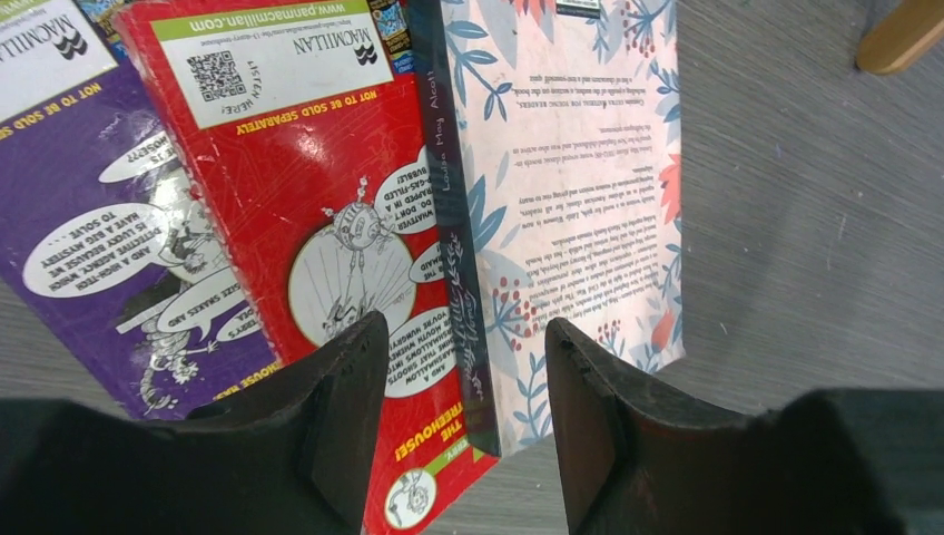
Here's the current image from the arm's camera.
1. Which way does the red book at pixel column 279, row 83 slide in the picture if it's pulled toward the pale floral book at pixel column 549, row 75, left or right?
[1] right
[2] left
1
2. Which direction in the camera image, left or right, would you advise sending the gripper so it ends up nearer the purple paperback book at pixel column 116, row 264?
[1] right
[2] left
2
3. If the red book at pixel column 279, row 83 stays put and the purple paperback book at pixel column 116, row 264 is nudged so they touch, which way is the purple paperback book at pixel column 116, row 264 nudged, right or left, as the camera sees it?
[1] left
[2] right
2
